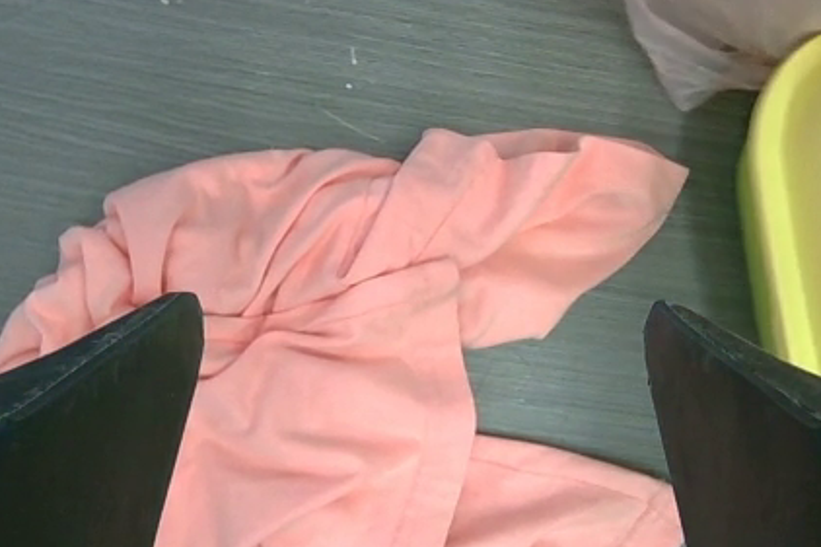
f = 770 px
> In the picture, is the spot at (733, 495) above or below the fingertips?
below
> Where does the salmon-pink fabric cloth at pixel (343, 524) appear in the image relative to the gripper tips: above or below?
below
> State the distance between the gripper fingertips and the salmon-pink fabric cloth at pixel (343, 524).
24.5 centimeters
